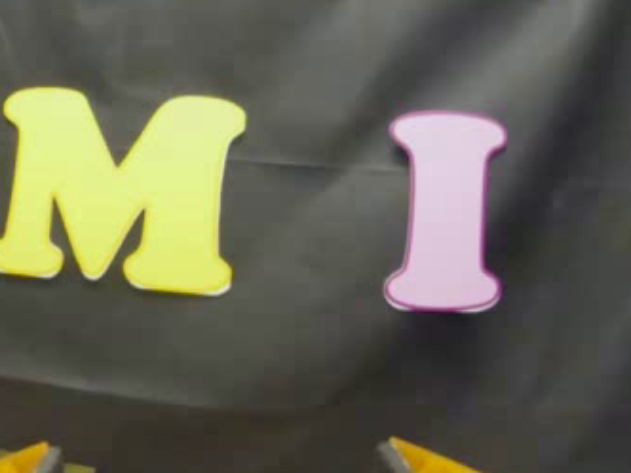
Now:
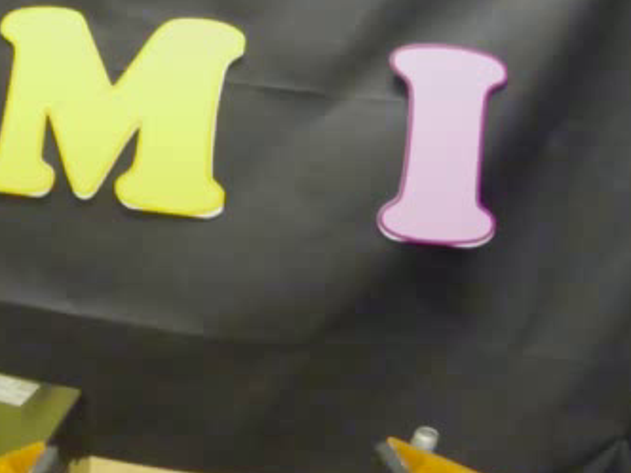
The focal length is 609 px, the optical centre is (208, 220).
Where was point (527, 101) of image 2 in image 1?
[527, 162]
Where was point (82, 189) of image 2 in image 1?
[91, 269]
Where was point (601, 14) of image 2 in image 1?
[597, 66]
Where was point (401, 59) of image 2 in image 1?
[401, 128]
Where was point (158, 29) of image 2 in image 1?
[159, 108]
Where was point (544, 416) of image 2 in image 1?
[557, 466]
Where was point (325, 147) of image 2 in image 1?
[329, 220]
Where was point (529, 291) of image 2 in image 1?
[537, 349]
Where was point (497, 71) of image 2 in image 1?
[496, 134]
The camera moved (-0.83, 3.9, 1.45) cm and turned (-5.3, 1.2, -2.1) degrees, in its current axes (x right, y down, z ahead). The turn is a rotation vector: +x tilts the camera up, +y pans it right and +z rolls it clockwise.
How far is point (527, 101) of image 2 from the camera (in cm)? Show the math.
Match in image 1: (527, 162)
Lens distortion: too large to triangulate
Depth ≈ 70.8 cm
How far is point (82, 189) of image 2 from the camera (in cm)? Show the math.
Match in image 1: (91, 269)
Lens distortion: too large to triangulate
Depth ≈ 76.7 cm
